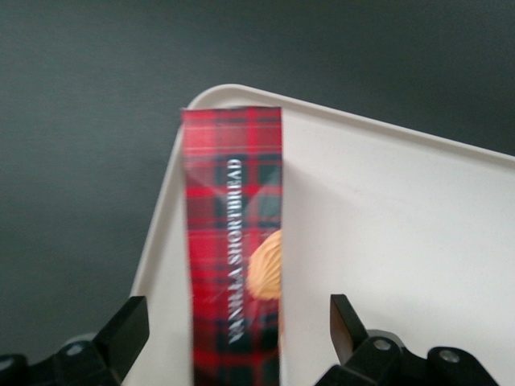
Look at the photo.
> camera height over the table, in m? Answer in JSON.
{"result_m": 0.223}
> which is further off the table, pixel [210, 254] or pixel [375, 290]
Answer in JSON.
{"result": "pixel [210, 254]"}
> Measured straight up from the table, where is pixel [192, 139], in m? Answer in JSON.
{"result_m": 0.088}
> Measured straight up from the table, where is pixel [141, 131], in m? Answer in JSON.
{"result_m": 0.000}
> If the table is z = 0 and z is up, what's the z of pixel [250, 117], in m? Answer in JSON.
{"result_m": 0.089}
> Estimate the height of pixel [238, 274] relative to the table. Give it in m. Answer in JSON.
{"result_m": 0.079}
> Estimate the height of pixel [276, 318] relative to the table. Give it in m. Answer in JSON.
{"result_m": 0.073}
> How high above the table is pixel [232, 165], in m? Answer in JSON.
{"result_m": 0.086}
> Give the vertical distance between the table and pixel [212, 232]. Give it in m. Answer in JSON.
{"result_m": 0.081}
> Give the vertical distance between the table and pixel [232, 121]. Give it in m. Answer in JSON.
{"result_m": 0.089}
